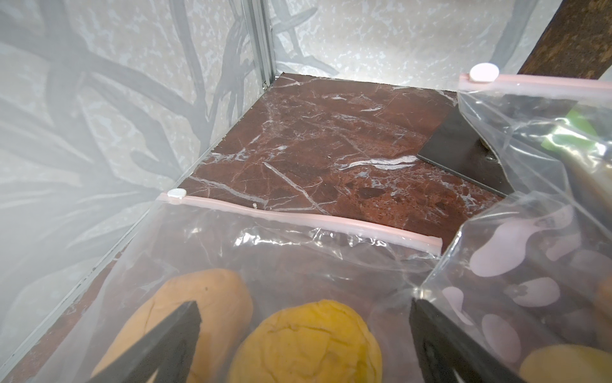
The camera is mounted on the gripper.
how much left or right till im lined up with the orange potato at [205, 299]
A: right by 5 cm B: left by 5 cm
B
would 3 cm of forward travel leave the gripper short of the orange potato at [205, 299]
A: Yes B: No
B
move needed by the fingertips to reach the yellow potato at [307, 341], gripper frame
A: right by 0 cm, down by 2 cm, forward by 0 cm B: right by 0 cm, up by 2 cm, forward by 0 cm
A
